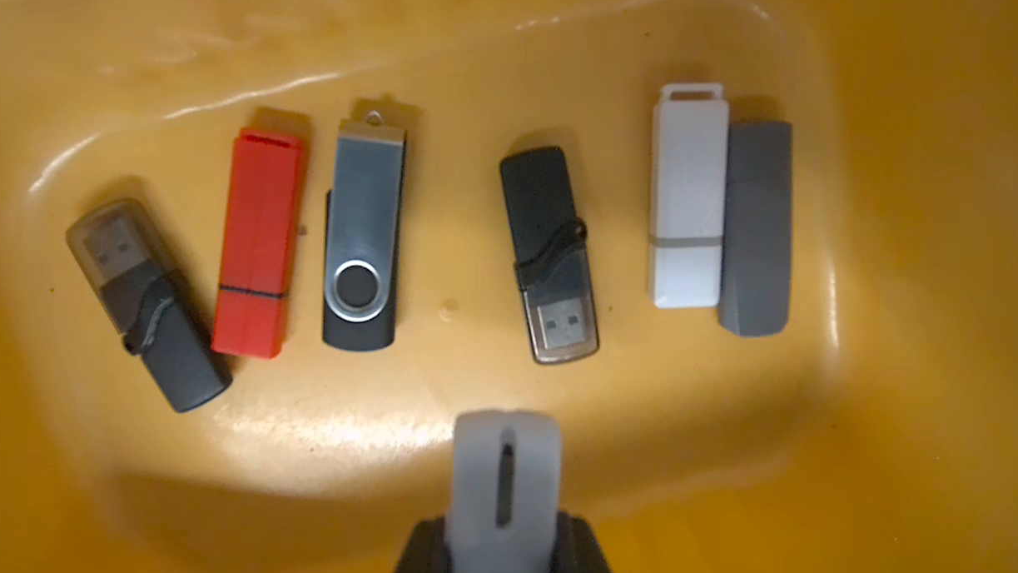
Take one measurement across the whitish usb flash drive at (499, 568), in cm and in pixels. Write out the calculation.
Actual size: about 1.4 cm
Edges: (448, 567), (552, 570)
Apparent size = sqrt((552 - 448)^2 + (570 - 567)^2) = 104 px
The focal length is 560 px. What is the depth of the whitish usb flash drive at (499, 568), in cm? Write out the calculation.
Distance from the camera = focal length * actual size / apparent size = 560 * 1.4 / 104 = 7.5 cm
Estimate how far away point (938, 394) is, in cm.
13.4
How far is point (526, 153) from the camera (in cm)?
14.6
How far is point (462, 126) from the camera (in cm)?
14.9
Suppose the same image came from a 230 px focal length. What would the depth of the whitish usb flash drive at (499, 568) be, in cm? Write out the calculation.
Distance from the camera = focal length * actual size / apparent size = 230 * 1.4 / 104 = 3.1 cm
